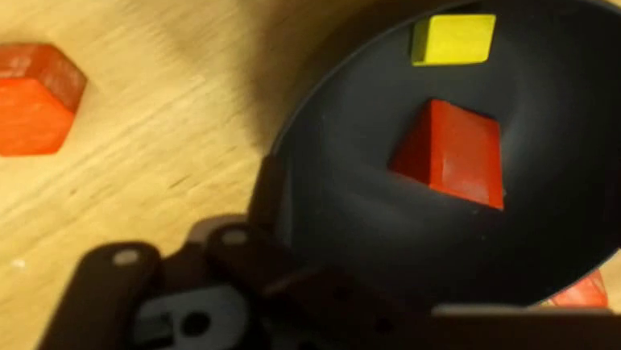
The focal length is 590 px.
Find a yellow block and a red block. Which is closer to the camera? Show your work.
Yellow block: at (453, 37), depth ≈ 23.9 cm
Red block: at (449, 152), depth ≈ 26.5 cm
Comparison: 23.9 < 26.5
Answer: yellow block
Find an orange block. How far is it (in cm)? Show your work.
Pixel: (30, 83)
Edge pixels: (0, 154), (49, 44)
Apparent size = sqrt((49 - 0)^2 + (154 - 44)^2) = 120 px
Physical size ≈ 4.6 cm
Depth = focal length * physical size / apparent size = 590 * 4.6 / 120 = 22.6 cm
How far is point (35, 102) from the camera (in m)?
0.216
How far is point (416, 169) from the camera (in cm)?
27.0
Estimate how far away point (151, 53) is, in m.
0.245
